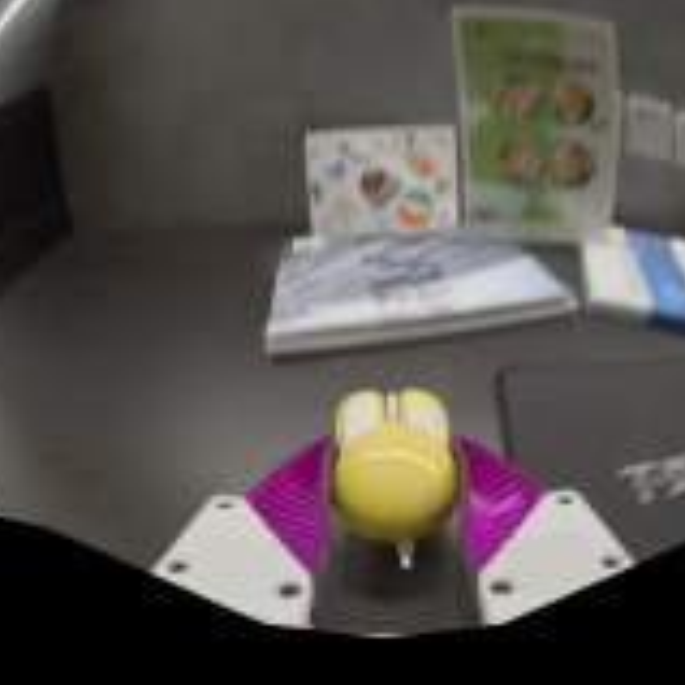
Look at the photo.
pixel column 445, row 84 vs pixel column 506, row 58 closest	pixel column 506, row 58
pixel column 588, row 213 depth (from camera)	40.7 centimetres
pixel column 170, row 10 vs pixel column 648, row 536 depth delta	25.7 centimetres
camera-to-pixel column 127, row 329 distance	39.1 centimetres
measured depth of pixel column 514, row 32	29.3 centimetres
